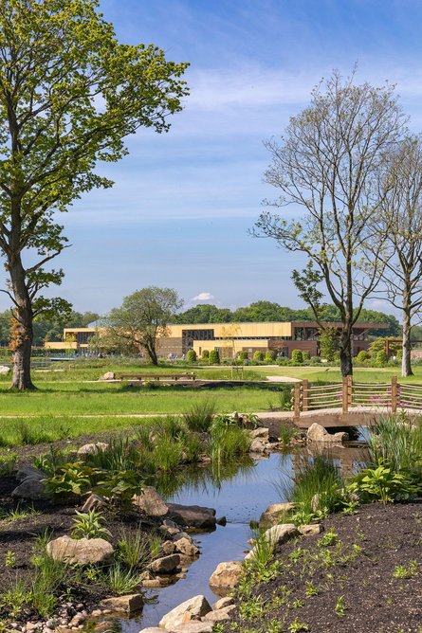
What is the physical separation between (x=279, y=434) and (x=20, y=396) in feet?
38.1

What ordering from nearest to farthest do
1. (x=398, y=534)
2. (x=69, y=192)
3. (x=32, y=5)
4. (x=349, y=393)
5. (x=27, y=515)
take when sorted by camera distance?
(x=398, y=534) → (x=27, y=515) → (x=349, y=393) → (x=32, y=5) → (x=69, y=192)

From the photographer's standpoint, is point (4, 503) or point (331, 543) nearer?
point (331, 543)

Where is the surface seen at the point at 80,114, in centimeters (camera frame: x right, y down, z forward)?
(-502, -777, 2762)

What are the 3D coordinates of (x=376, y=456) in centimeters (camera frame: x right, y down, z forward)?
(231, 196, 1007)

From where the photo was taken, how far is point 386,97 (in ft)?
88.6

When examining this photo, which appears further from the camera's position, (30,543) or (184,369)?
(184,369)

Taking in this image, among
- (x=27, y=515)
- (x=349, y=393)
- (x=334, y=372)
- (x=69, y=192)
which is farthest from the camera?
(x=334, y=372)

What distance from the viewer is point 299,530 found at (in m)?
7.74

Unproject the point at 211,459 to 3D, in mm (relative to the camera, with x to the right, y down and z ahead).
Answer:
(0, 2941, 14828)

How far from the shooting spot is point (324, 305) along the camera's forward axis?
2800 centimetres

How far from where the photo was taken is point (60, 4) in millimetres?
26328

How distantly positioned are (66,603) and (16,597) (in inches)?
21.0

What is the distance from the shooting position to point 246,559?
7.48 meters

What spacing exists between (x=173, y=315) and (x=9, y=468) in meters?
52.9

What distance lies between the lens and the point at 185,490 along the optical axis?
12.1 m

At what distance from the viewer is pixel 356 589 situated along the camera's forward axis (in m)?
5.84

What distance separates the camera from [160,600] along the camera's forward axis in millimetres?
7242

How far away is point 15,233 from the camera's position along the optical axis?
2823 cm

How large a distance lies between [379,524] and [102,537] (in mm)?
3011

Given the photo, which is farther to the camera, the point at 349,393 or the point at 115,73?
the point at 115,73

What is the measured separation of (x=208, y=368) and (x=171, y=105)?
30.0m

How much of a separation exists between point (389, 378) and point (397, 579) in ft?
109
